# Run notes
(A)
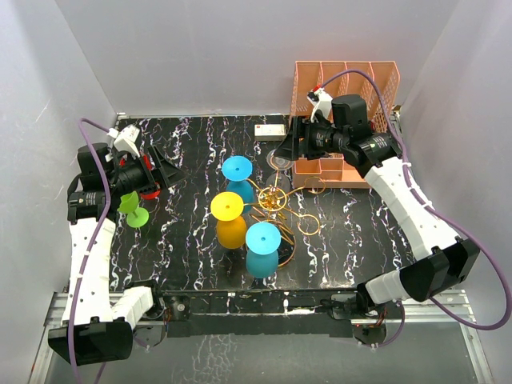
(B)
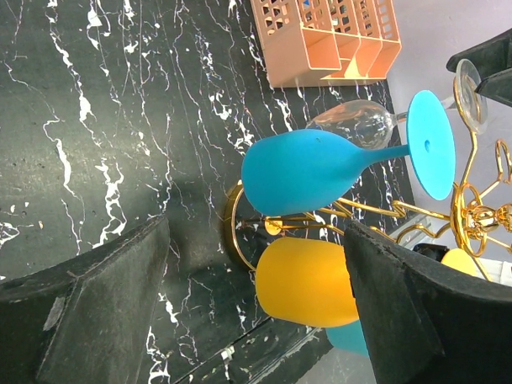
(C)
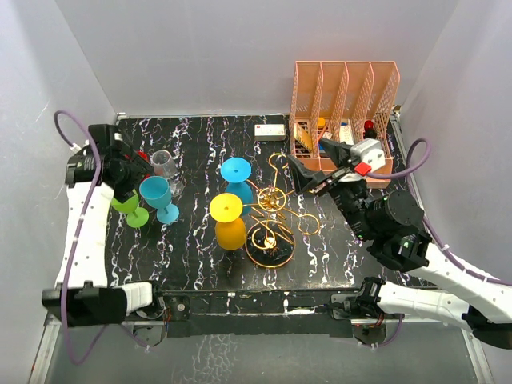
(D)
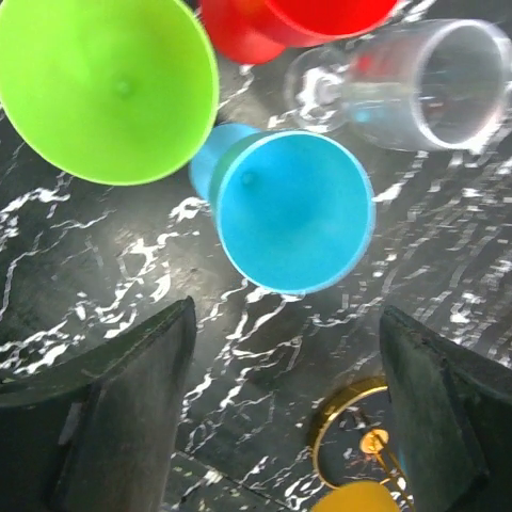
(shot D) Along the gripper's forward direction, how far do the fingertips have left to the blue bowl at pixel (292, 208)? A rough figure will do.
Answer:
12 cm
